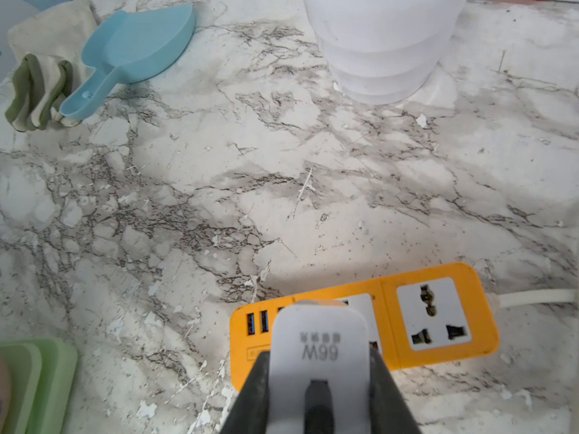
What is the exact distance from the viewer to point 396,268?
194 millimetres

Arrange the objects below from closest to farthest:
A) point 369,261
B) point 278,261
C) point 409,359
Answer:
point 409,359 < point 369,261 < point 278,261

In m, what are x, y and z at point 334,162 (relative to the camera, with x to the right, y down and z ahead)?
(0.040, -0.045, 0.238)

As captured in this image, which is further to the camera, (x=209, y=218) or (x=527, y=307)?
(x=209, y=218)

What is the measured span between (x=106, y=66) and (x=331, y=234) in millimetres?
344

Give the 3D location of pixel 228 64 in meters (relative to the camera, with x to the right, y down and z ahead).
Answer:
(-0.069, -0.164, 0.318)

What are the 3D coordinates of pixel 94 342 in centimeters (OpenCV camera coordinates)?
(-16.1, 9.8, 24.3)

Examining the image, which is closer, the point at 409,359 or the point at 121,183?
the point at 409,359

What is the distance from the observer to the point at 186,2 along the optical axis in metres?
0.385

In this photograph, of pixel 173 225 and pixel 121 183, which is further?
pixel 121 183

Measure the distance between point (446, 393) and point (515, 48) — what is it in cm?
26.9

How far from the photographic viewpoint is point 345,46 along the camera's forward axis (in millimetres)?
188

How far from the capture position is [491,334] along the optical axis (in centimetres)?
14.0

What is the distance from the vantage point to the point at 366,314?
0.516 feet

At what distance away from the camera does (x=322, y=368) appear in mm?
77

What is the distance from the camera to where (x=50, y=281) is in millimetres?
279

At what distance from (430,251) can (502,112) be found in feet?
0.415

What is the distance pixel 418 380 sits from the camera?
0.552ft

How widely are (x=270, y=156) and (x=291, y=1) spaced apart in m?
0.204

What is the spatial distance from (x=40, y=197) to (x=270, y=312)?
1.028 feet

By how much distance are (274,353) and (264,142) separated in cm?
21.4

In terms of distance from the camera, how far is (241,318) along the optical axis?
17.5cm

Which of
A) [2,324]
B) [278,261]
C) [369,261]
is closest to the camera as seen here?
[369,261]
